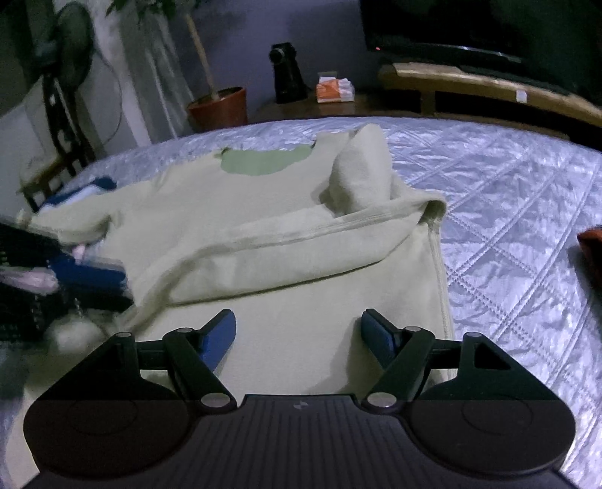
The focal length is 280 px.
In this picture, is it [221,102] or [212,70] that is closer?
[221,102]

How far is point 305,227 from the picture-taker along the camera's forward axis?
0.651 feet

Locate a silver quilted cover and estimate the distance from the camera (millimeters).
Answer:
(508, 211), 206 millimeters

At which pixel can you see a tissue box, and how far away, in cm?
(335, 88), 87.7 cm

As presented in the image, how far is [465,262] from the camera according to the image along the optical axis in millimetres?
180

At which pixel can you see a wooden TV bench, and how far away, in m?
[489, 87], 0.584 m

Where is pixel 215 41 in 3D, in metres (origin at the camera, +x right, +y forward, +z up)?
(-0.422, 1.031, 1.028)

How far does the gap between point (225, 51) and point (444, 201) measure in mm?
1364

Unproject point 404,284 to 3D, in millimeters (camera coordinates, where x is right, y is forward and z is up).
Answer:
(67, 174, -21)

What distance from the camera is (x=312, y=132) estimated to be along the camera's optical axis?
377 millimetres

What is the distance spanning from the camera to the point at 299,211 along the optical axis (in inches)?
9.18

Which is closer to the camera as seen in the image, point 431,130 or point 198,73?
point 431,130

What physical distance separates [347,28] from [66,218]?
1219 millimetres

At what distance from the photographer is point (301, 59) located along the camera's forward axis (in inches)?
41.28

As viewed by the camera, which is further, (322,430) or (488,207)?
(488,207)

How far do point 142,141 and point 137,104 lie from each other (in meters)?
0.181

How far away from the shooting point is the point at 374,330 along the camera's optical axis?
0.118 m

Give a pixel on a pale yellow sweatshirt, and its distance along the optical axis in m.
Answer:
(301, 196), 0.263 m

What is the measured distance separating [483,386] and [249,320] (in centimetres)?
14.5

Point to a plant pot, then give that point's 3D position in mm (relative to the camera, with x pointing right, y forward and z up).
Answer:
[218, 109], at (-297, 883, 513)

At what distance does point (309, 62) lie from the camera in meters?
1.053

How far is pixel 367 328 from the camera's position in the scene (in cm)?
13.4
